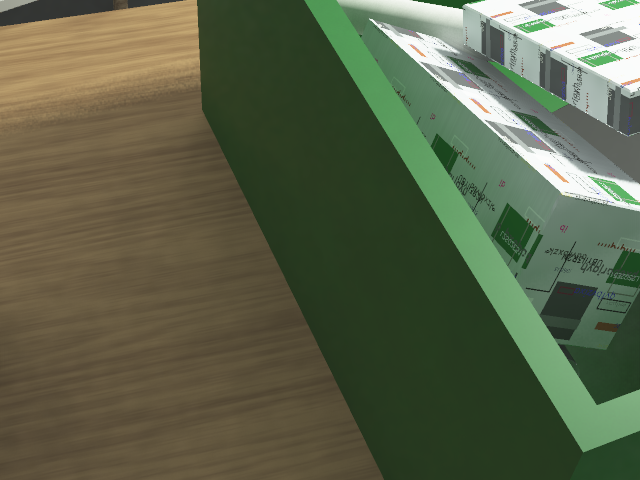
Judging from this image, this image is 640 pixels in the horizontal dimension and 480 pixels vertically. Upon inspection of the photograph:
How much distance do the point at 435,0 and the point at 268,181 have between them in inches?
7.65

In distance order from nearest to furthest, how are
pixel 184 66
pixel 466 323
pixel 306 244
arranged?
1. pixel 466 323
2. pixel 306 244
3. pixel 184 66

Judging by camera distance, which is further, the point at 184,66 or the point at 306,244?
the point at 184,66

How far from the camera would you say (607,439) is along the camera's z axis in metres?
0.37

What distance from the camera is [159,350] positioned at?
2.119ft

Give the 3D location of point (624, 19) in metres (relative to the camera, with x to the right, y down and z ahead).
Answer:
(0.149, -0.108, 0.554)

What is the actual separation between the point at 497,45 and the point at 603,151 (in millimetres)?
184

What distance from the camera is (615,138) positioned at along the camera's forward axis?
73.2 cm

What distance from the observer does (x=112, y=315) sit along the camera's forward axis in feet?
2.16

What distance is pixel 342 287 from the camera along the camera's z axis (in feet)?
1.89

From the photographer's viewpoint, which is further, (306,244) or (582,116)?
(582,116)

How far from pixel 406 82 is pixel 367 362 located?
14.2 centimetres

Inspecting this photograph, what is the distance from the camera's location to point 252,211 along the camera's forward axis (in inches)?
28.03

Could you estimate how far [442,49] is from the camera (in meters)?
0.60

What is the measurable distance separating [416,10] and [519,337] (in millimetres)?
293

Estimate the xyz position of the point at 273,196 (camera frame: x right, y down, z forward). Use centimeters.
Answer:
(-2.7, -2.5, 65.3)

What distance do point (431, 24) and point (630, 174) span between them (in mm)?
176

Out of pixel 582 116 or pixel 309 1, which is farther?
pixel 582 116

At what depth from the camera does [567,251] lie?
1.549 ft

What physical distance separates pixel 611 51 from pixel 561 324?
13.0 cm

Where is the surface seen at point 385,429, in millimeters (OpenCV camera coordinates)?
(33, 96, 574)

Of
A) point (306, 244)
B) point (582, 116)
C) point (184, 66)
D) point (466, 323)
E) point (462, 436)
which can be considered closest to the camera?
point (466, 323)

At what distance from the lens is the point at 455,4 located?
0.77 metres
